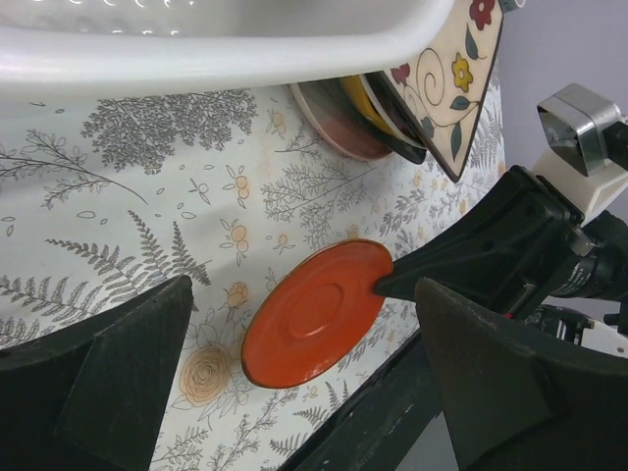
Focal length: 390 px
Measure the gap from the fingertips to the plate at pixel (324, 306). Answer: 115 millimeters.
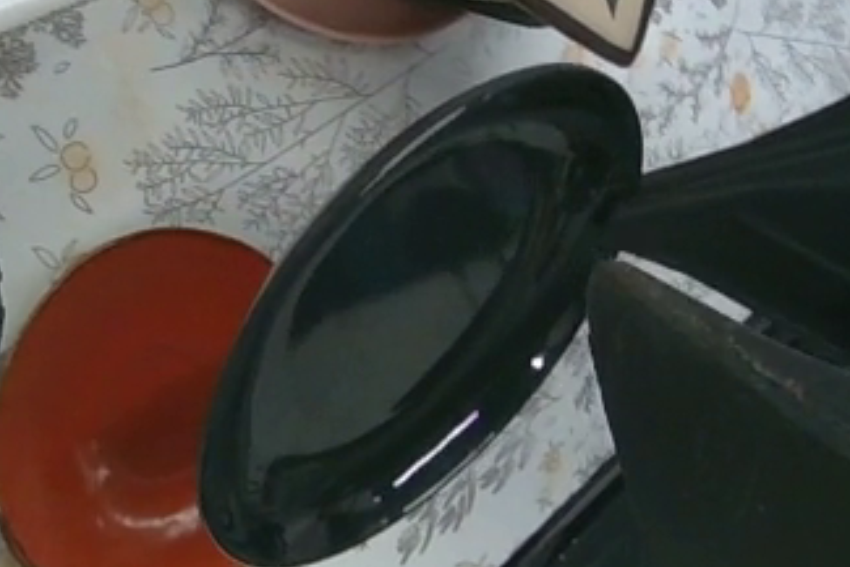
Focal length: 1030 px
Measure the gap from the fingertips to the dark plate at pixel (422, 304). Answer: 127 millimeters.
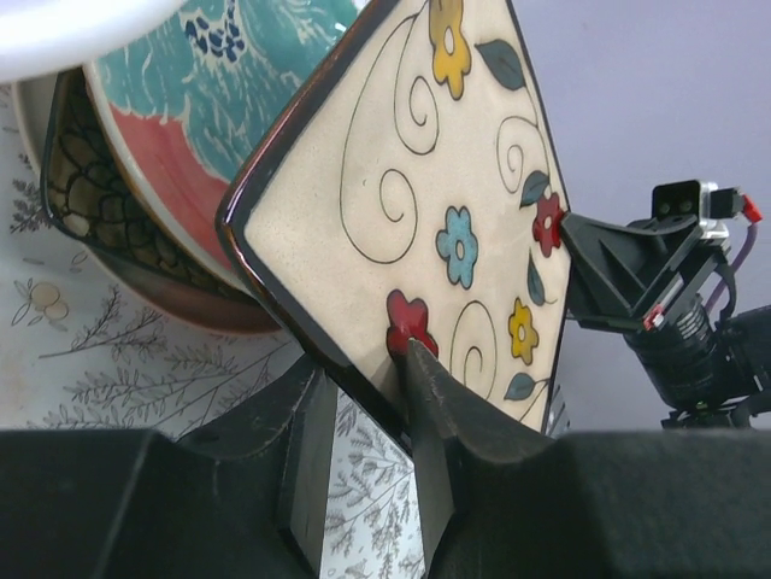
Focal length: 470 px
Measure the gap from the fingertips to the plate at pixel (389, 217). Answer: 42 millimeters.
